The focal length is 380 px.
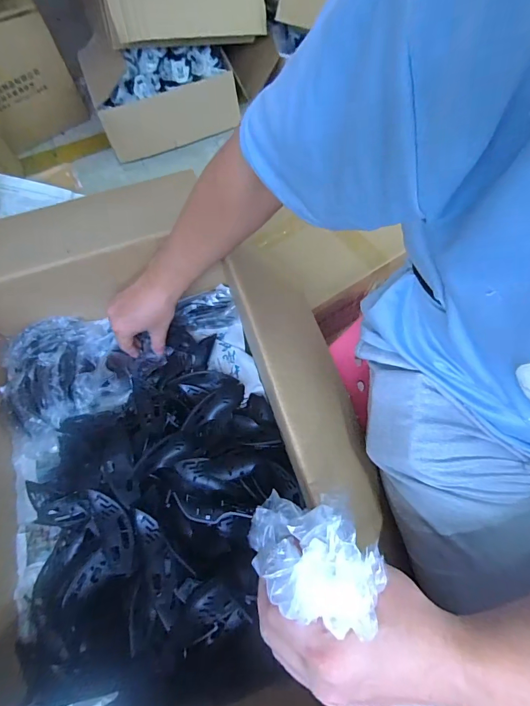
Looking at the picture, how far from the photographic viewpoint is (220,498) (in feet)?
1.48

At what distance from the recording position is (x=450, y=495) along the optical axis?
14.70 inches

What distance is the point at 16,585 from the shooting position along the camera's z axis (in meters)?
0.46

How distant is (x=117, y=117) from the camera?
49.35 inches

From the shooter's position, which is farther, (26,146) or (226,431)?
(26,146)

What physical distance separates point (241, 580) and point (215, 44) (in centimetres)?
150.9

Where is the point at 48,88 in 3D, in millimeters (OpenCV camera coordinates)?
(-782, -957, 1351)

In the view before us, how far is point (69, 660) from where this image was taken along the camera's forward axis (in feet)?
1.40

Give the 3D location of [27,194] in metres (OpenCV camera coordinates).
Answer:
(-0.438, -0.292, 0.694)

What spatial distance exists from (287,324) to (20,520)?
1.406 ft

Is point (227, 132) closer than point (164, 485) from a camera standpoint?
No

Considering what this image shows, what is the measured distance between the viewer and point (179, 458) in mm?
481

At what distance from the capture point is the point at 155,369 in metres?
0.57

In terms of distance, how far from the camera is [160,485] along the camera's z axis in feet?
1.51

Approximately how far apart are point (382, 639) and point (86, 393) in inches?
17.43

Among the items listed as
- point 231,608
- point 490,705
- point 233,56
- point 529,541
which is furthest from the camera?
point 233,56

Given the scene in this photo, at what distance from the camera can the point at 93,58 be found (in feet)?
4.50

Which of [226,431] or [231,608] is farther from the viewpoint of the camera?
[226,431]

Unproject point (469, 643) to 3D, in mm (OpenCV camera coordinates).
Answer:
(125, 178, 242)

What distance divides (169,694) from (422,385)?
40.6 centimetres

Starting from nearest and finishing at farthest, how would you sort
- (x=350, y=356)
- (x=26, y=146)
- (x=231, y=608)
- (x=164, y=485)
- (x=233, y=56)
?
(x=231, y=608) < (x=164, y=485) < (x=350, y=356) < (x=233, y=56) < (x=26, y=146)

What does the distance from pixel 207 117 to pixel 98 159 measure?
0.42 meters

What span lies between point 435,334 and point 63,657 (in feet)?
1.75
